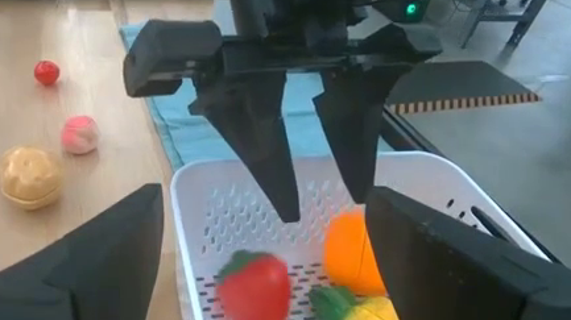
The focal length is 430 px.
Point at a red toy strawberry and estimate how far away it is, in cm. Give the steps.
Pixel: (255, 286)
Endpoints: (216, 289), (289, 298)
Apparent size = sqrt((289 - 216)^2 + (298 - 289)^2) = 74 px
Actual size: about 4.4 cm
Distance from the camera = focal length * actual size / apparent size = 430 * 4.4 / 74 = 25.6 cm
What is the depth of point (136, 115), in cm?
42.5
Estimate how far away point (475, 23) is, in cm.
291.0
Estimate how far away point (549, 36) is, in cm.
324.2
